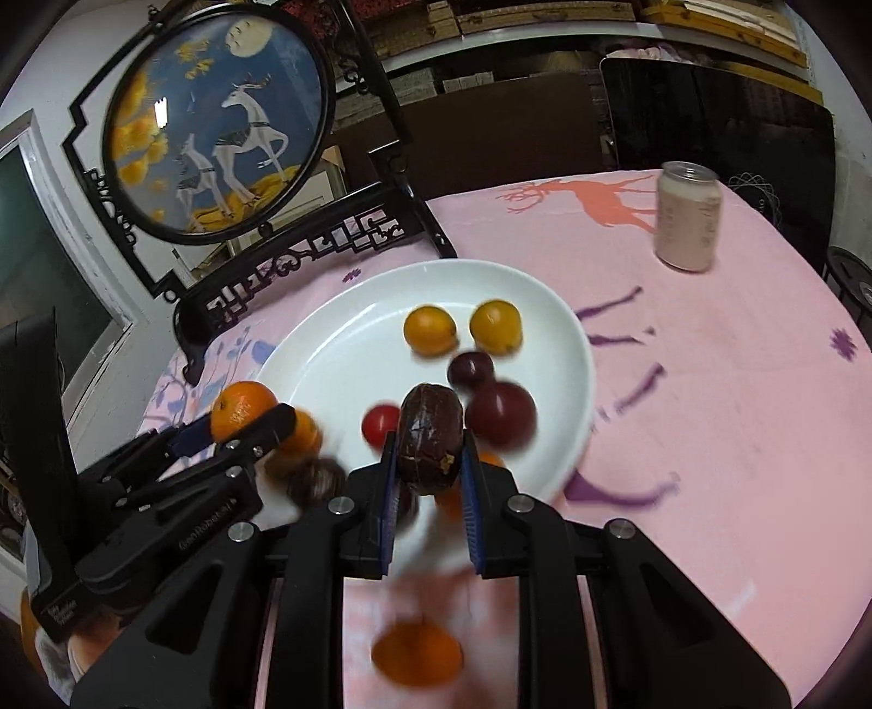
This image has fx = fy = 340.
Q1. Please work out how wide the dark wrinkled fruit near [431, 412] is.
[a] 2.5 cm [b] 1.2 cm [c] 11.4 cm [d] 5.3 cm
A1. a

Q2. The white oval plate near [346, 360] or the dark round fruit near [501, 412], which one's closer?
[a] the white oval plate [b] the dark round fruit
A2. b

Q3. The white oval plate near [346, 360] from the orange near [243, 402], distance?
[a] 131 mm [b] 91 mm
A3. a

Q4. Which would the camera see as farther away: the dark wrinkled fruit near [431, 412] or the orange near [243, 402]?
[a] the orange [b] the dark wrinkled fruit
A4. a

